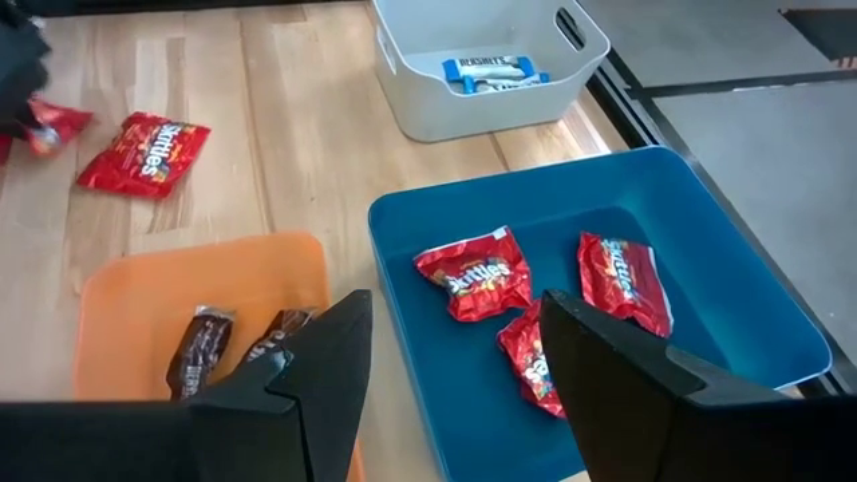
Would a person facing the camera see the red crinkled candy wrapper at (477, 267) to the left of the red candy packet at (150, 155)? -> yes
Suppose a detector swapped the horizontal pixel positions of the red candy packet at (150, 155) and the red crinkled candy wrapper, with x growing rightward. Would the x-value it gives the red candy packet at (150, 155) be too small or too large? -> too large
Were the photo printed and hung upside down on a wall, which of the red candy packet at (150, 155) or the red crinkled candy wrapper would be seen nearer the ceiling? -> the red crinkled candy wrapper
